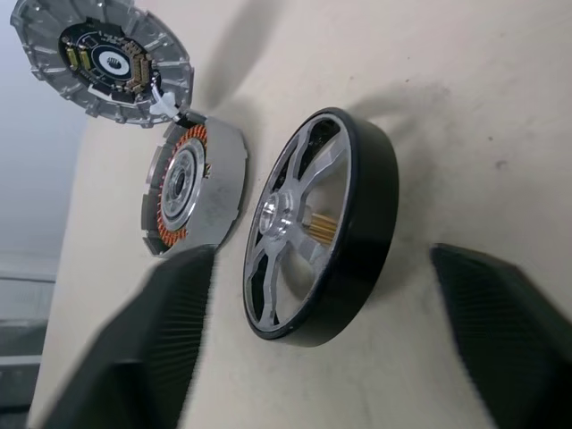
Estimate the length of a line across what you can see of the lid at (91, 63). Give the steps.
Actual size ~ 9.1 cm
Endpoints: (31, 63), (189, 63)
Size in the image = 189 - 31 = 158 px
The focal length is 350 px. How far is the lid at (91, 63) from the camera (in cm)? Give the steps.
Depth = focal length * actual size / size in the image = 350 * 9.1 / 158 = 20.2 cm
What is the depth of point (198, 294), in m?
0.086
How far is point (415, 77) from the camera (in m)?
0.124
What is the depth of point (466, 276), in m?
0.082
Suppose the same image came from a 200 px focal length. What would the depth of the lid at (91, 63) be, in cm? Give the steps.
Depth = focal length * actual size / size in the image = 200 * 9.1 / 158 = 11.5 cm
